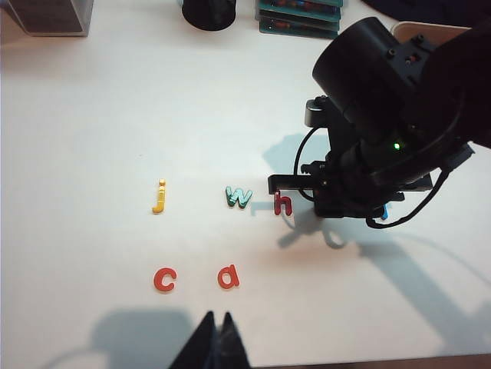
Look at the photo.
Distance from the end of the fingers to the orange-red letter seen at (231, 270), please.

29.3 cm.

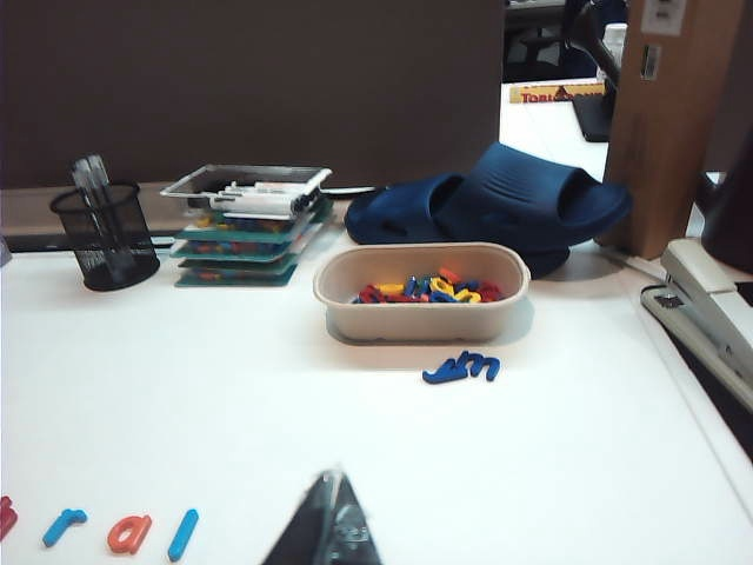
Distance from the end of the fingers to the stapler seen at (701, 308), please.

42.1 cm.

